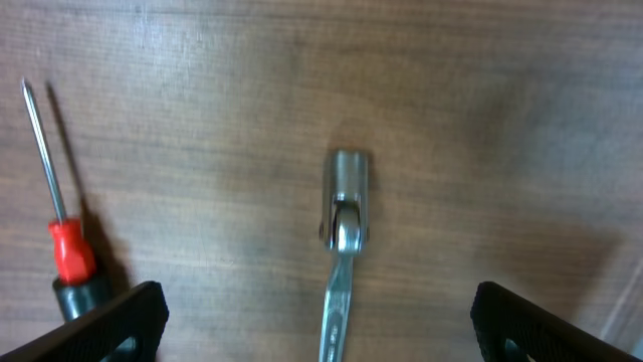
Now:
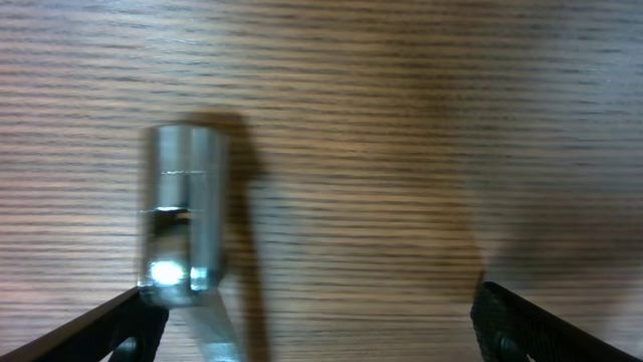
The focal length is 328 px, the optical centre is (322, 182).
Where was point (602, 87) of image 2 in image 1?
[570, 153]
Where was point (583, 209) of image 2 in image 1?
[562, 225]
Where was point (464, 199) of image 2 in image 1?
[492, 213]
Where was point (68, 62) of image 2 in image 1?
[279, 113]
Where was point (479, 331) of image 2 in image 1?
on the gripper
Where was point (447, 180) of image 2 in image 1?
[483, 200]
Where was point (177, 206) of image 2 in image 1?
[348, 198]
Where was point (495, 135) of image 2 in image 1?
[512, 175]
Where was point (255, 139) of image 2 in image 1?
[375, 166]
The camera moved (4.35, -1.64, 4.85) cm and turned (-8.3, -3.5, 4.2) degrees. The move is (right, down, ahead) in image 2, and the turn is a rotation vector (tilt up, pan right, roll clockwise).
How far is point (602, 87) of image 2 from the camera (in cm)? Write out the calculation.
Match in image 1: (570, 153)
Lens distortion: small
Without the rotation = (570, 153) rotated by (8.3, 3.5, -4.2) degrees = (606, 81)
Disparity in y = 81 − 87 = -6 px, too small to triangulate
Depth ≈ 7.2 cm
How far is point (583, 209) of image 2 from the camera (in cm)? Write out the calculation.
Match in image 1: (562, 225)
Lens distortion: small
Without the rotation = (562, 225) rotated by (8.3, 3.5, -4.2) degrees = (594, 159)
Disparity in y = 159 − 209 = -50 px
Pixels from centre = 159 − 182 = -23 px
Depth = (focal length × move down − pixels from centre × move ahead) / disparity = (328 × (-1.64) − (-23) × 4.85) / (-50) = (-537.92 − (-111.55)) / (-50) = -426.37 / (-50) = 8.5 cm
